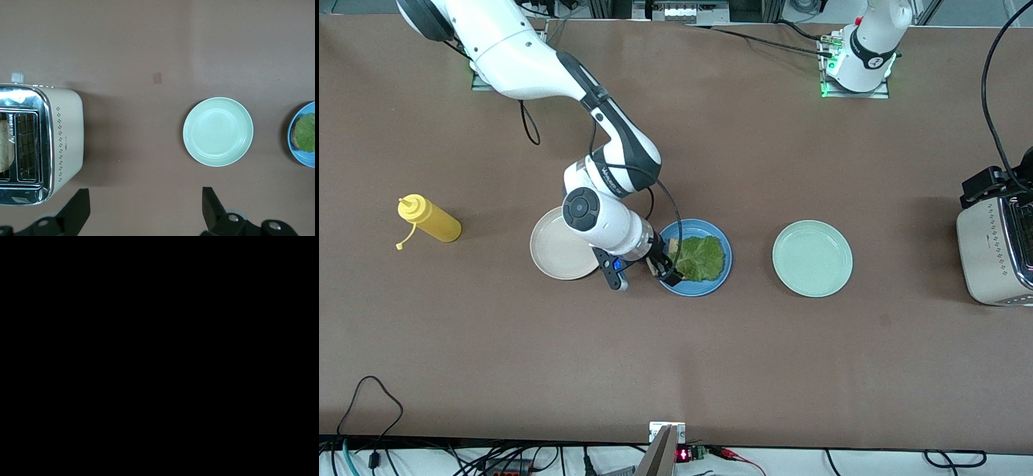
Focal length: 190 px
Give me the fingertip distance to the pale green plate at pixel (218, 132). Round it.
approx. 43 cm

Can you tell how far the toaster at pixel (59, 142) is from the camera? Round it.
approx. 40 cm

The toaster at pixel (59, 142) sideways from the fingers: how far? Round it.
20 cm to the left

